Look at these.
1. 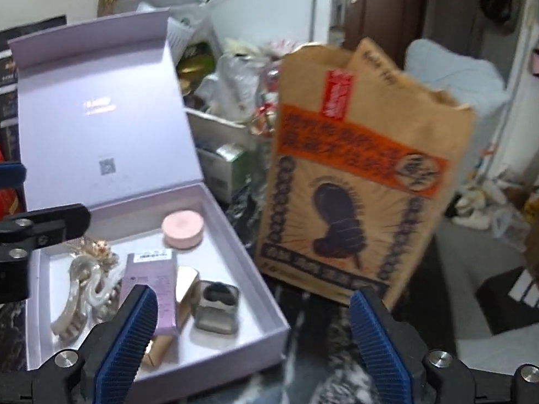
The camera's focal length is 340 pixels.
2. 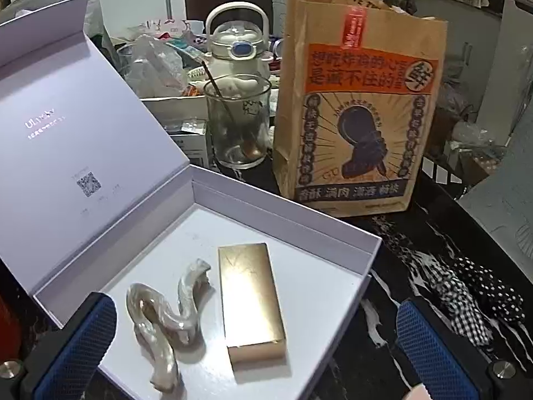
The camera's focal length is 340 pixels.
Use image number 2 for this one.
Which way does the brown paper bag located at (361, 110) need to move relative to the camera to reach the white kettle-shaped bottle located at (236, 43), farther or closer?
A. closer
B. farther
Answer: B
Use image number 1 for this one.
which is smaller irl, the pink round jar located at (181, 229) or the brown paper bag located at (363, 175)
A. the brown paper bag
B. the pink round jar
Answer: B
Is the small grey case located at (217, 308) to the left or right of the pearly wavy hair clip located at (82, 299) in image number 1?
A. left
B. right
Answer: B
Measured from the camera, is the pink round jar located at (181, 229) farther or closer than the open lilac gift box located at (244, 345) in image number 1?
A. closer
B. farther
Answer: B
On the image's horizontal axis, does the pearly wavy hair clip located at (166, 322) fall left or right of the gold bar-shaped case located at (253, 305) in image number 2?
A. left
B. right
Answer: A
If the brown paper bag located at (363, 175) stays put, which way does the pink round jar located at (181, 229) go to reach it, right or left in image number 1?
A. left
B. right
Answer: B
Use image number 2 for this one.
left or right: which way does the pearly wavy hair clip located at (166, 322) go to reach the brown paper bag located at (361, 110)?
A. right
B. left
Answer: A
